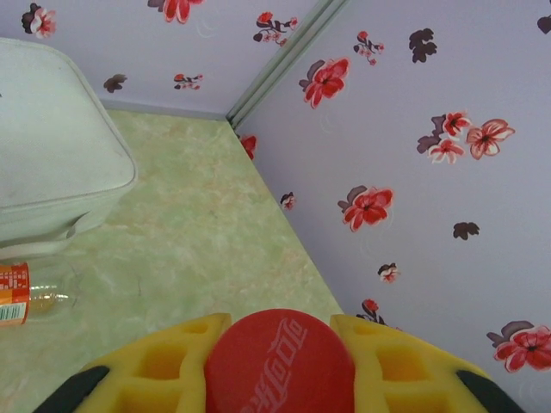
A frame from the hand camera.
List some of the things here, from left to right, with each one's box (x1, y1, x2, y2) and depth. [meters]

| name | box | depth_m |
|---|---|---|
| white case | [0, 39, 137, 260] | 0.343 |
| clear plastic bottle | [0, 256, 80, 326] | 0.296 |

